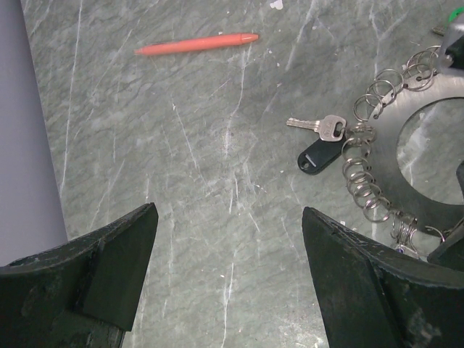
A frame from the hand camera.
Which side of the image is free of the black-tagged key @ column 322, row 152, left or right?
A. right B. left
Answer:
B
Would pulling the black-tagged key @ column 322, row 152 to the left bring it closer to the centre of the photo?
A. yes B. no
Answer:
A
